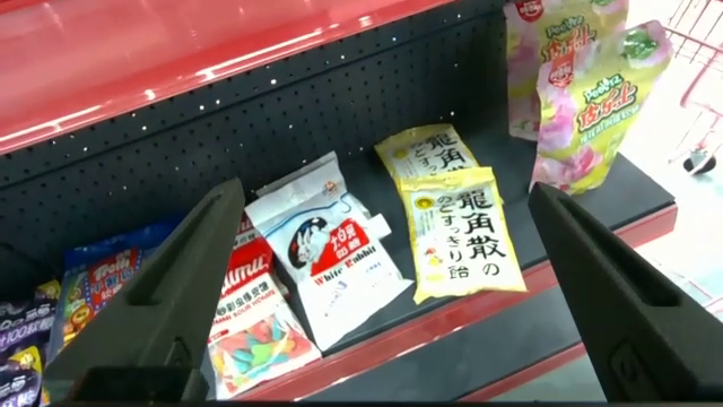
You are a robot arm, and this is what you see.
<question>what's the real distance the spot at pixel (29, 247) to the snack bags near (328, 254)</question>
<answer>16.7 inches.</answer>
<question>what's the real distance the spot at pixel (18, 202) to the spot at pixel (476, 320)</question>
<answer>23.7 inches.</answer>
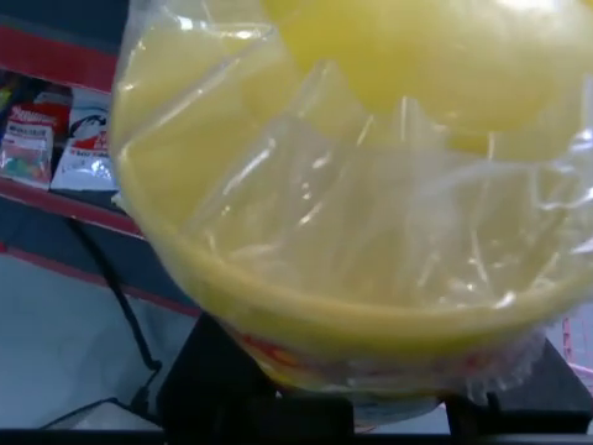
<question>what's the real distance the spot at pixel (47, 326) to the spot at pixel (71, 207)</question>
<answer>22.5 inches.</answer>
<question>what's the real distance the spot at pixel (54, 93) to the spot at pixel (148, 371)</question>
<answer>28.4 inches.</answer>
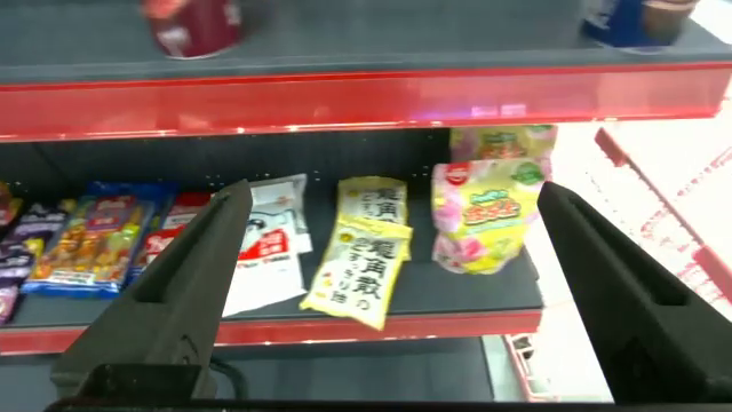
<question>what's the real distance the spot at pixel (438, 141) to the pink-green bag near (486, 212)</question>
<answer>8.0 inches.</answer>
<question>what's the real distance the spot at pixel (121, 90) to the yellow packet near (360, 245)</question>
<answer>16.8 inches.</answer>
